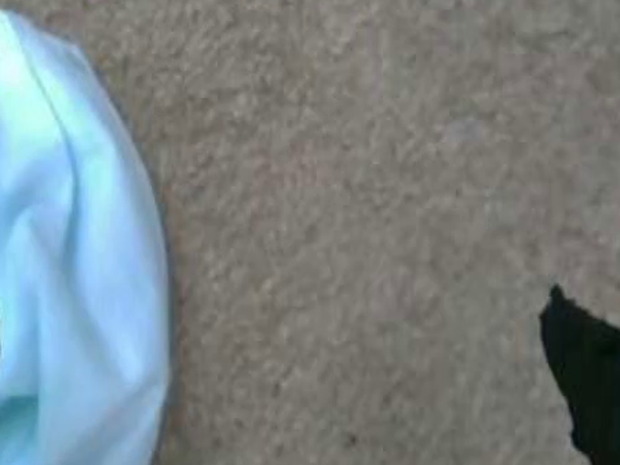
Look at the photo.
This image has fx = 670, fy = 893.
Q: So which is further, point (x=157, y=130) or point (x=28, y=349)?
A: Point (x=157, y=130) is further.
Q: Camera distance of point (x=343, y=160)?
A: About 0.176 m.
Q: Compute the depth of point (x=273, y=284) in camera coordinates.
A: I'd estimate 0.167 m.
Q: distance camera point (x=350, y=146)
A: Roughly 0.177 m from the viewpoint.
Q: Depth of point (x=292, y=266) from the viewer?
A: 0.168 m.
Q: Work out how far point (x=456, y=46) is from the camera's viewpoint.
A: It's about 0.183 m away.
